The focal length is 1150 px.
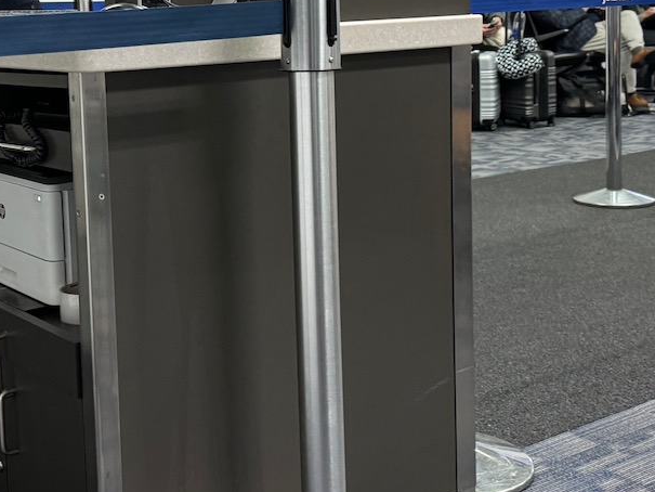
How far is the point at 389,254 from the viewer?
174 cm

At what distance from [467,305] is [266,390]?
0.38 metres

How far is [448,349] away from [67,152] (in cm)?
68

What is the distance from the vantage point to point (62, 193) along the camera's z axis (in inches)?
62.6

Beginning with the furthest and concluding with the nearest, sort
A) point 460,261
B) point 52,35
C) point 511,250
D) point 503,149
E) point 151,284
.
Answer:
1. point 503,149
2. point 511,250
3. point 460,261
4. point 151,284
5. point 52,35

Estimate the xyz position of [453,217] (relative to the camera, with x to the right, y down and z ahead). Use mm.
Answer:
(194, -47, 1817)

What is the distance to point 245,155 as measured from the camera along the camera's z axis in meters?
1.58

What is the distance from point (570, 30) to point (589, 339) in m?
5.02

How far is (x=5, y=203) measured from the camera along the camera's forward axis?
1729 mm

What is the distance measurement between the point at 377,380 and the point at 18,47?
0.79 metres

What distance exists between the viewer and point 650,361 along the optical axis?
283cm

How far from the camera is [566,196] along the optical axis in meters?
4.96

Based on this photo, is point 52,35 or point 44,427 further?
point 44,427

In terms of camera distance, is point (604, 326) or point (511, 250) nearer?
point (604, 326)

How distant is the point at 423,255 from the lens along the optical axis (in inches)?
70.4

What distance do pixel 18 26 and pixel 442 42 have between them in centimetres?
72

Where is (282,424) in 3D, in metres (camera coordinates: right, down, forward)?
(-0.07, 0.25, 1.69)

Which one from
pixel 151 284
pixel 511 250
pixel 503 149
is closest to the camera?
pixel 151 284

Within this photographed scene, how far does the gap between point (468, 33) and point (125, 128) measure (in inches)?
23.6

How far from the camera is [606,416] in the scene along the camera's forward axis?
2.49m

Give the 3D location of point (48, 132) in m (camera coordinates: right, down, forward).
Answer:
(-0.39, -0.16, 1.58)

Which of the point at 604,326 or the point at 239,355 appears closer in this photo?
the point at 239,355

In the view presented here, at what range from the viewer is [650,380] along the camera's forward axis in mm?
2691
